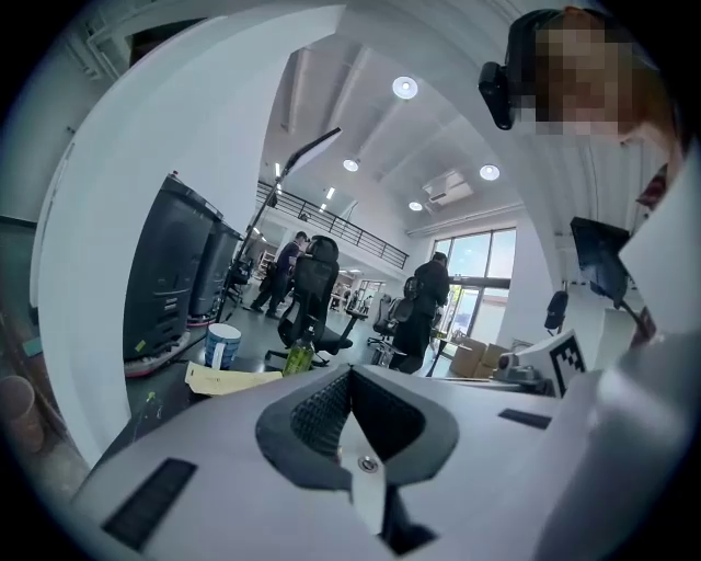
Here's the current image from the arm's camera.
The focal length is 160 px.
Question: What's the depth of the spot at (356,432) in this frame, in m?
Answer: 0.295 meters

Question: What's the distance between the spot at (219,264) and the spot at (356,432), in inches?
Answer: 70.1 inches

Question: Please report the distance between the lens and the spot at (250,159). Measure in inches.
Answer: 82.6 inches

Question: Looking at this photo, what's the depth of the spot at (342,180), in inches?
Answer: 227.1 inches

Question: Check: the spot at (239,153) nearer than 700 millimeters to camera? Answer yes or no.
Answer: no

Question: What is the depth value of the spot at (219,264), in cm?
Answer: 139.1 centimeters

